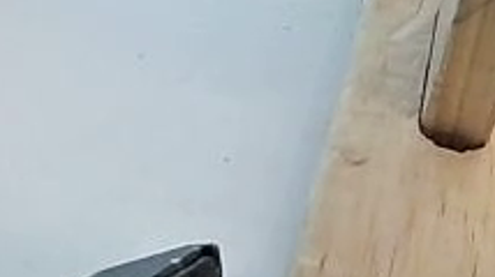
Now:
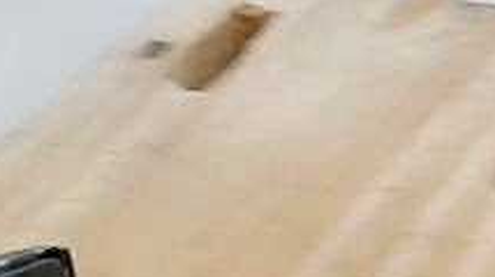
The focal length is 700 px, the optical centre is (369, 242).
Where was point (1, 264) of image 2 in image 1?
on the gripper
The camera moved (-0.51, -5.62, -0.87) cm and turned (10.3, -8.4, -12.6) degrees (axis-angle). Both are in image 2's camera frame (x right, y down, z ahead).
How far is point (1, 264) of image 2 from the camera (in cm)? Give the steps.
Same point in image 1: it moves with the camera, so can't triangulate
Estimated depth ≈ 8.5 cm
